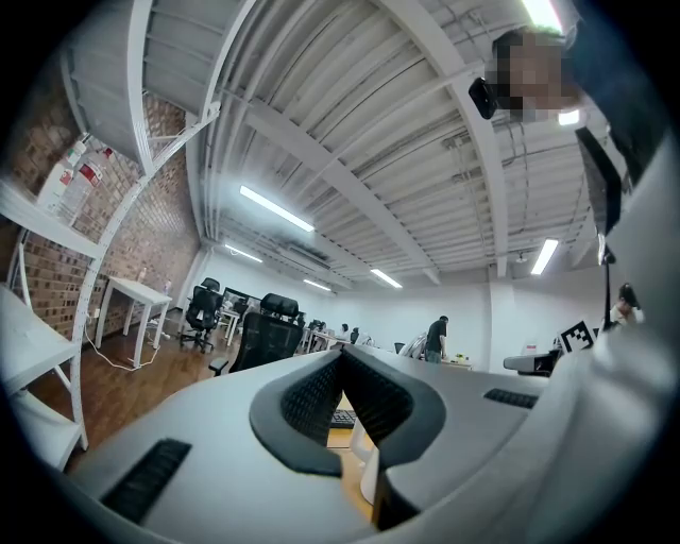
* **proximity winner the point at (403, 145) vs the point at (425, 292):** The point at (403, 145).
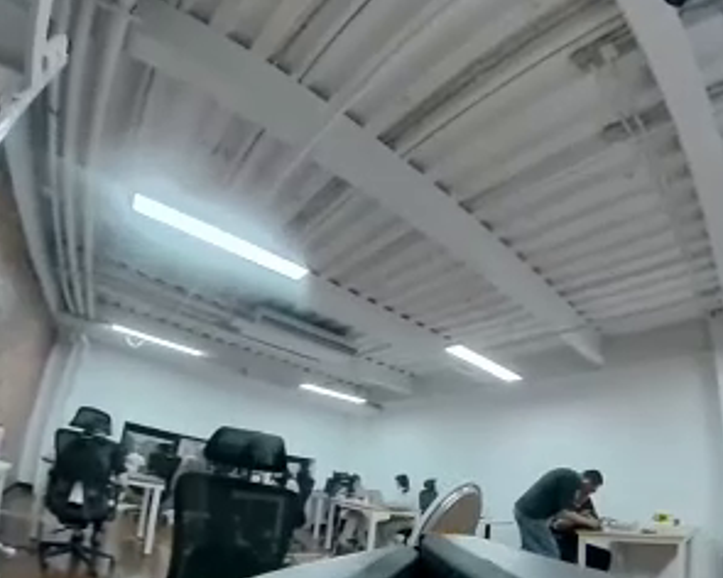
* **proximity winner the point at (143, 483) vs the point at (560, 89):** The point at (560, 89).
